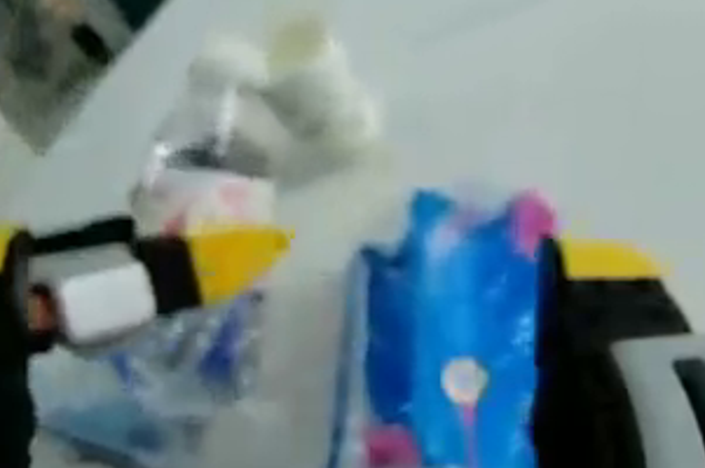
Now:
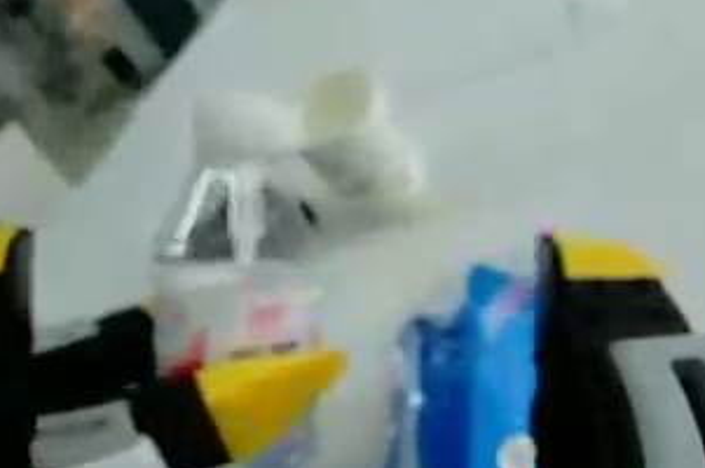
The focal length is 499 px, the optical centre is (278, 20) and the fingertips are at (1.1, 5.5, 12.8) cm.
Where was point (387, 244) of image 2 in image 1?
[340, 185]
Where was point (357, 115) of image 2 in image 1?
[311, 52]
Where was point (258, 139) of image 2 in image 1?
[227, 66]
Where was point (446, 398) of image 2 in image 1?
[392, 325]
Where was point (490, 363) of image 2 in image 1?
[434, 286]
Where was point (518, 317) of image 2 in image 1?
[463, 244]
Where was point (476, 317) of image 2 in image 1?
[420, 243]
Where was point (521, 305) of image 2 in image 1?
[466, 233]
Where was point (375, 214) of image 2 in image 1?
[328, 156]
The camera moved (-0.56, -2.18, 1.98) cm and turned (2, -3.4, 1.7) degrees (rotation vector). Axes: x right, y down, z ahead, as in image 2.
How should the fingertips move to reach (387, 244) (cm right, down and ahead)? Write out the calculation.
Same point in image 1: (340, 185)
Lens distortion: too large to triangulate
Depth: about 27.3 cm
Right of the camera: about 6.6 cm
Down from the camera: about 13.5 cm
From the fingertips = (right, down, depth) - fingertips = (6.6, 13.5, 27.3) - (1.1, 5.5, 12.8) = (5.5, 8.0, 14.5) cm
Between the fingers? no
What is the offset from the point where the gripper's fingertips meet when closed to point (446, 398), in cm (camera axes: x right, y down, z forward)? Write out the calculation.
Same point in image 1: (392, 325)
Lens distortion: too large to triangulate
Depth: about 15.9 cm
Right of the camera: about 7.2 cm
Down from the camera: about 16.3 cm
From the fingertips = (right, down, depth) - fingertips = (7.2, 16.3, 15.9) - (1.1, 5.5, 12.8) = (6.1, 10.8, 3.1) cm
Between the fingers? no
